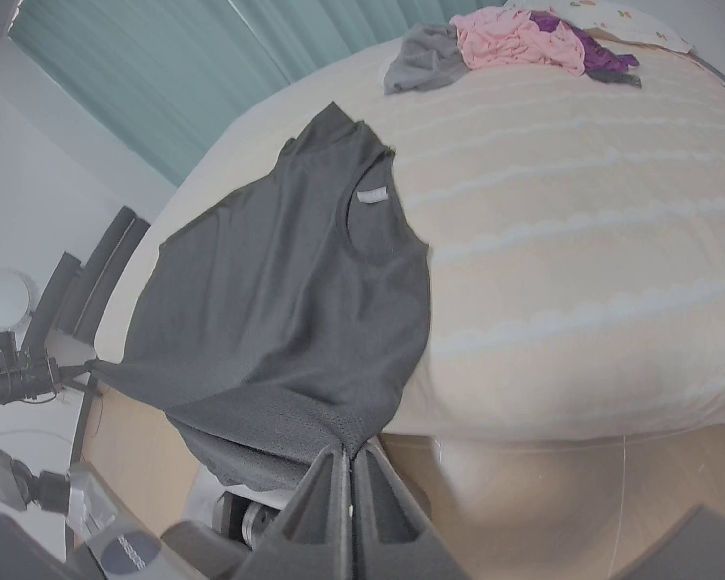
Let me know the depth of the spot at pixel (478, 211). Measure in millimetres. 218 millimetres from the camera.
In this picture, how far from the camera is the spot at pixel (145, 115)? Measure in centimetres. Its depth is about 144.4 centimetres.
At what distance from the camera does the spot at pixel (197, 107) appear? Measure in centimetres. About 146.0 centimetres from the camera.
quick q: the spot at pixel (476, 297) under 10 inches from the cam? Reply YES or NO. YES
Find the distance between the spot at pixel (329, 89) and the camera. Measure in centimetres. Somewhere near 66.1 centimetres.
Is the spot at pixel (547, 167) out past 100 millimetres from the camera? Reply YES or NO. YES
